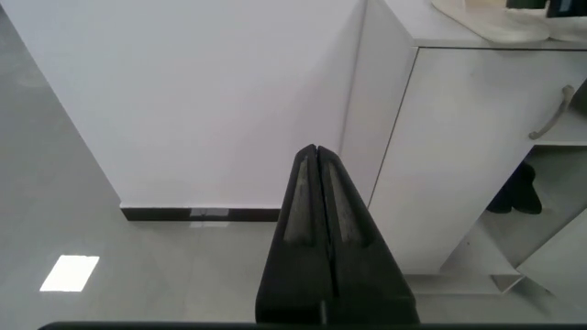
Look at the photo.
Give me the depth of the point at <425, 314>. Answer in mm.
approx. 827 millimetres
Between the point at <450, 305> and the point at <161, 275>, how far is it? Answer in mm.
approx. 850 millimetres
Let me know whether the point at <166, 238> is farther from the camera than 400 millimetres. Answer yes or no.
yes
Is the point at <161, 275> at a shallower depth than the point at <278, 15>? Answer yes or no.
no
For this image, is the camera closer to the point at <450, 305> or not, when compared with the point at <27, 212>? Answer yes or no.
yes
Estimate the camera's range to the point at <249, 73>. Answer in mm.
approx. 648 millimetres
